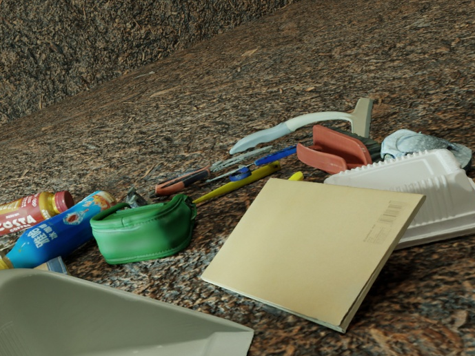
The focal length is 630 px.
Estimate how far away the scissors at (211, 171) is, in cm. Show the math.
Edges: (155, 193), (271, 148)
Physical span across the view ≈ 20.2 cm
Span in the image = √((271 − 155)² + (193 − 148)²) = 124 px
Depth = focal length × physical span / span in the image = 630 × 20.2 / 124 = 102.6 cm
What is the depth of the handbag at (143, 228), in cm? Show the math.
Edges: (91, 229), (196, 214)
Physical span across the view ≈ 14.6 cm
Span in the image = √((196 − 91)² + (229 − 214)²) = 106 px
Depth = focal length × physical span / span in the image = 630 × 14.6 / 106 = 86.8 cm
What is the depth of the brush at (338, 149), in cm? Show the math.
Edges: (297, 144), (370, 164)
Physical span across the view ≈ 10.2 cm
Span in the image = √((370 − 297)² + (164 − 144)²) = 76 px
Depth = focal length × physical span / span in the image = 630 × 10.2 / 76 = 84.6 cm
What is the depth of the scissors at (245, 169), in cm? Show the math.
Edges: (205, 182), (295, 145)
Physical span across the view ≈ 15.0 cm
Span in the image = √((295 − 205)² + (182 − 145)²) = 97 px
Depth = focal length × physical span / span in the image = 630 × 15.0 / 97 = 97.4 cm
